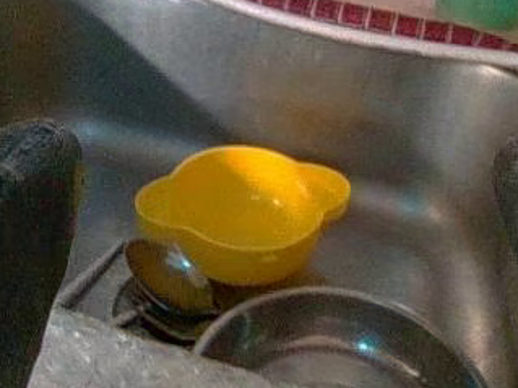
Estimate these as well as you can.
the steel bowl near x=354, y=349 camera distance (mm)	390
the yellow cup near x=234, y=206 depth (from camera) (mm)	442
the yellow cup near x=234, y=206 physical width (mm)	108
estimated 3D distance, the steel bowl near x=354, y=349 to the yellow cup near x=234, y=206 (mm)	119
viewer distance to the spoon near x=159, y=278 (mm)	416
